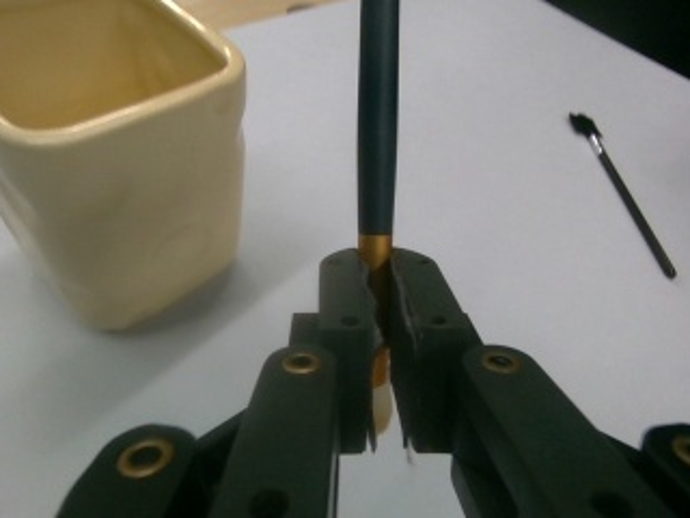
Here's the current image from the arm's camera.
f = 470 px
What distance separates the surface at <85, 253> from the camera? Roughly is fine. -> Roughly 6 inches.
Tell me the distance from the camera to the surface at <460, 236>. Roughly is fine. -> Roughly 11 inches.
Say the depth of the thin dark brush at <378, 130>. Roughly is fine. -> Roughly 3 inches.
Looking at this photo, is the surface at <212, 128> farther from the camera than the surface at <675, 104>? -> No.
